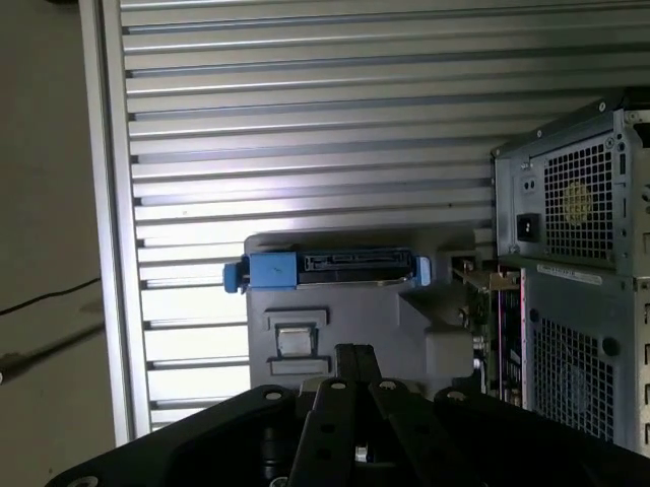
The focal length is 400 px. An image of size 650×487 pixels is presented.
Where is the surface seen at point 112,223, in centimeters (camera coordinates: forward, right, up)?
(37.7, -20.2, 2.3)

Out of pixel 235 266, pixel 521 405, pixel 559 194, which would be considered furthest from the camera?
pixel 521 405

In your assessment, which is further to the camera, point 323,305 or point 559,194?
point 323,305

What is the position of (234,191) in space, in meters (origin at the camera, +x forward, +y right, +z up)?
(0.379, -0.086, 0.054)

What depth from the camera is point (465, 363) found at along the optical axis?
24.1cm

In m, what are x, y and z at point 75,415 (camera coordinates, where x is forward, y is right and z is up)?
(1.198, -0.755, -0.505)

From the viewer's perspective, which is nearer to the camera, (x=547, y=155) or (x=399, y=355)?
(x=547, y=155)

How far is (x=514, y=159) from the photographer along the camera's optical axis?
14.06 inches

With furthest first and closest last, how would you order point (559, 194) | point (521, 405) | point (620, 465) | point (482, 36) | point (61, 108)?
point (61, 108) > point (482, 36) > point (521, 405) > point (559, 194) > point (620, 465)

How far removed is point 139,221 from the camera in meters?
0.380

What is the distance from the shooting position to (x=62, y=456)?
1.209m

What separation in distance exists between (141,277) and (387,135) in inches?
10.61

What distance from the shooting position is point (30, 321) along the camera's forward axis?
1.171 meters

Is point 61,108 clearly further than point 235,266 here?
Yes

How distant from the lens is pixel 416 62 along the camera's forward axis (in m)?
0.374

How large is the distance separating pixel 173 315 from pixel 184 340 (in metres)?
0.027

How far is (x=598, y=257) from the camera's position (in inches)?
10.31

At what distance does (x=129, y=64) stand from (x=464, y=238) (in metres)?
0.355

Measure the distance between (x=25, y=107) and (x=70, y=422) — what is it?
94.4 centimetres

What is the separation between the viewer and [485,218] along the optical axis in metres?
0.381

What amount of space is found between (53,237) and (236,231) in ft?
3.492

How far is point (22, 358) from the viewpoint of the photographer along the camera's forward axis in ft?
1.666

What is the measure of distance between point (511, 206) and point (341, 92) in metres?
0.189
